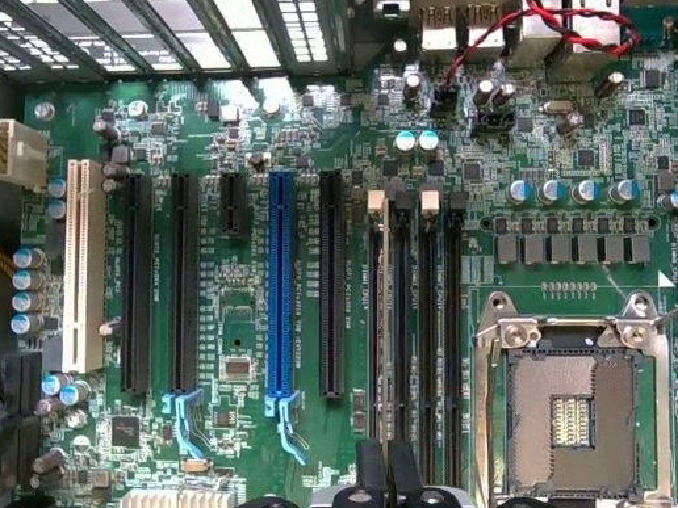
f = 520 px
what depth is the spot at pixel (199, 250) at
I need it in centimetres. The spot at pixel (199, 250) sits 21.9 centimetres from the camera.
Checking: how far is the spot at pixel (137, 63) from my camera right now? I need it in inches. The z-distance from the camera to the spot at pixel (137, 63) is 8.4 inches.
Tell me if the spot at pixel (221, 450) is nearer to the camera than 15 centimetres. No
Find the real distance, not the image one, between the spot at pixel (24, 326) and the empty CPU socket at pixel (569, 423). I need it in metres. The empty CPU socket at pixel (569, 423) lies at a distance from the spot at pixel (24, 326) of about 0.225 metres.
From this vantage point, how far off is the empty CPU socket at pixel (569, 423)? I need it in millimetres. Seen from the camera, the empty CPU socket at pixel (569, 423) lies at a depth of 203 millimetres.
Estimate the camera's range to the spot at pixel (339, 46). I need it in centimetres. Looking through the camera, the spot at pixel (339, 46) is about 19.6 centimetres away.
